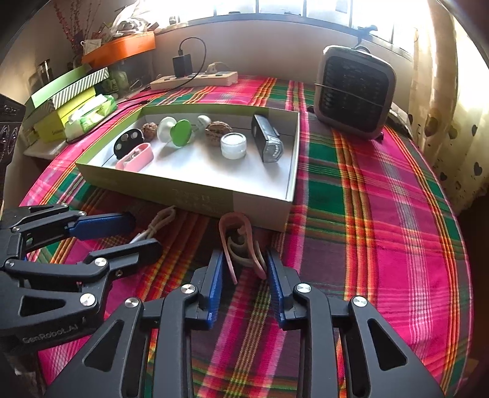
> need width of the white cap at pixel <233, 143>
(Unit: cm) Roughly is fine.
The breadth of the white cap at pixel <233, 143> is about 3 cm.
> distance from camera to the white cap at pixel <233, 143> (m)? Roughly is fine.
The camera sees the white cap at pixel <233, 143> at a depth of 0.18 m.
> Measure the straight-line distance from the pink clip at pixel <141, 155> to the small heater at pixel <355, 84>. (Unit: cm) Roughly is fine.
The vector from the pink clip at pixel <141, 155> to the small heater at pixel <355, 84> has a length of 28 cm.
